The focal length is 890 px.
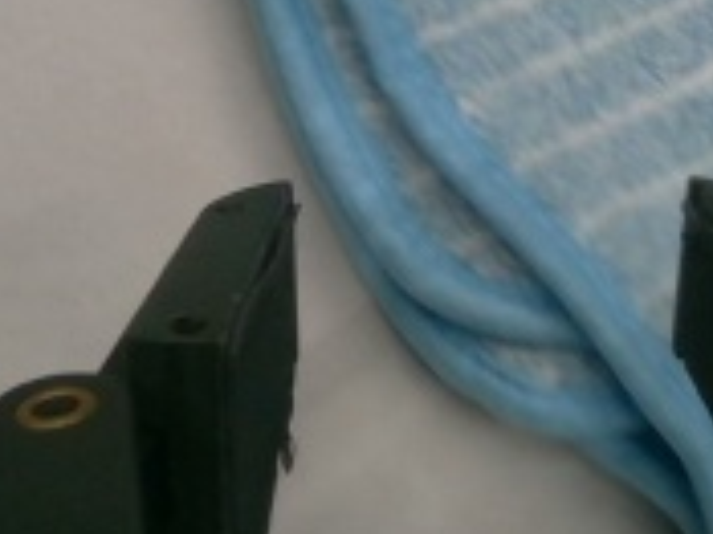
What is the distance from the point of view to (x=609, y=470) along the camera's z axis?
14.6 centimetres

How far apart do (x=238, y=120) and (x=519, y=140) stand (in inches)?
1.99

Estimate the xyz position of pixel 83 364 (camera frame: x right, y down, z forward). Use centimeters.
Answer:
(-4.2, 1.5, 13.9)

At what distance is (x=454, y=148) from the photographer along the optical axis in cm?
14.5

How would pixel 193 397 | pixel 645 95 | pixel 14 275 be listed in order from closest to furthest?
pixel 193 397 < pixel 14 275 < pixel 645 95

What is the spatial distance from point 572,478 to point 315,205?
6.3 cm

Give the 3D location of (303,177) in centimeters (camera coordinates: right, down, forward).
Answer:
(-0.9, -1.6, 15.7)

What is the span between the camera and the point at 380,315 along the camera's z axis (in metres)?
0.150

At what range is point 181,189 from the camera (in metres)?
0.152

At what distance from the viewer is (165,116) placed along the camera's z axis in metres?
0.157

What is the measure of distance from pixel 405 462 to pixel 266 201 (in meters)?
0.063

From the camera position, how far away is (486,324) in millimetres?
140

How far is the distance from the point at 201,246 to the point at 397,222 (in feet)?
0.197

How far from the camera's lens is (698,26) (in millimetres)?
176

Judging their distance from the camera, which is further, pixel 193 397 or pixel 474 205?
pixel 474 205

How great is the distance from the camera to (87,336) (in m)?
0.141

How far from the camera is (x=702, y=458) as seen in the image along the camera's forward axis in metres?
0.119

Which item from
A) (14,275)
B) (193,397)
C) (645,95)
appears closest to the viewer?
(193,397)

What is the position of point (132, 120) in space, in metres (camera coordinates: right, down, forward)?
(-0.039, -0.026, 0.155)

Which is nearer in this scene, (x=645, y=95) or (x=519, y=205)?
(x=519, y=205)

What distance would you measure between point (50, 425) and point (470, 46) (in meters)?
0.116
